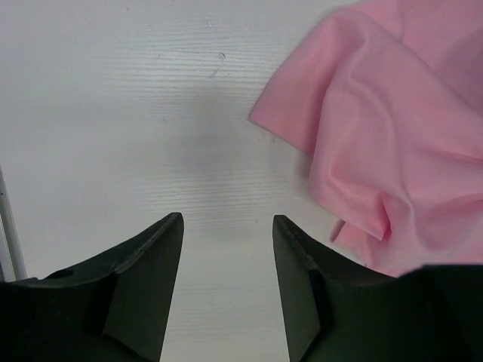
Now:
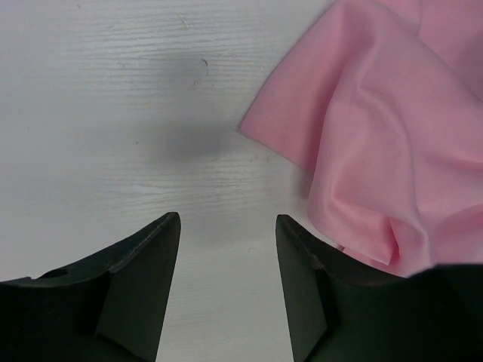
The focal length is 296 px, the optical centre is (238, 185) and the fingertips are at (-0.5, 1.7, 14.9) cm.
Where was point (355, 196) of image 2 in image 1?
[350, 175]
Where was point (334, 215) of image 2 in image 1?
[331, 190]
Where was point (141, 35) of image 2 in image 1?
[173, 33]
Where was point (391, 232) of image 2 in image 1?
[384, 211]
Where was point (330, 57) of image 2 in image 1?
[327, 56]
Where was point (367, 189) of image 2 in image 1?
[360, 168]
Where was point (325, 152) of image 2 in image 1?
[322, 134]
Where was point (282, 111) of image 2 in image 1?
[286, 101]
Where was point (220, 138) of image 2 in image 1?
[233, 123]
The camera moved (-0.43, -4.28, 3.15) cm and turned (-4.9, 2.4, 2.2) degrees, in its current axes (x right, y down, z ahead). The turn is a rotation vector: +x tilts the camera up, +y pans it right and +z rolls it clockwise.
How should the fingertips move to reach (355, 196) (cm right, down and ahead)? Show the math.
Same point in image 1: (350, 175)
Lens distortion: small
Without the rotation = (350, 175) rotated by (4.9, -2.4, -2.2) degrees = (336, 146)
Disparity in y = 146 - 196 = -50 px
Pixels from centre = 146 - 185 = -39 px
Depth = (focal length * move down - pixels from centre * move ahead) / disparity = (296 * (-4.28) - (-39) * 3.15) / (-50) = (-1266.88 - (-122.85)) / (-50) = -1144.03 / (-50) = 22.9 cm
Right of the camera = (x - centre x) * depth / focal length = (355 - 238) * 22.9 / 296 = 9.1 cm
Down from the camera = (y - centre y) * depth / focal length = (196 - 185) * 22.9 / 296 = 0.9 cm
From the fingertips = (right, down, depth) - fingertips = (9.1, 0.9, 22.9) - (-0.5, 1.7, 14.9) = (9.6, -0.8, 8.0) cm
Would closing now pinch that exact spot? no
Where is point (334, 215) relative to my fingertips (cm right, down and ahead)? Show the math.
Same point in image 1: (331, 190)
Lens distortion: small
Without the rotation = (331, 190) rotated by (4.9, -2.4, -2.2) degrees = (317, 161)
Disparity in y = 161 - 215 = -54 px
Pixels from centre = 161 - 185 = -24 px
Depth = (focal length * move down - pixels from centre * move ahead) / disparity = (296 * (-4.28) - (-24) * 3.15) / (-54) = (-1266.88 - (-75.6)) / (-54) = -1191.28 / (-54) = 22.1 cm
Right of the camera = (x - centre x) * depth / focal length = (334 - 238) * 22.1 / 296 = 7.2 cm
Down from the camera = (y - centre y) * depth / focal length = (215 - 185) * 22.1 / 296 = 2.2 cm
From the fingertips = (right, down, depth) - fingertips = (7.2, 2.2, 22.1) - (-0.5, 1.7, 14.9) = (7.7, 0.5, 7.2) cm
Would closing now pinch that exact spot? no
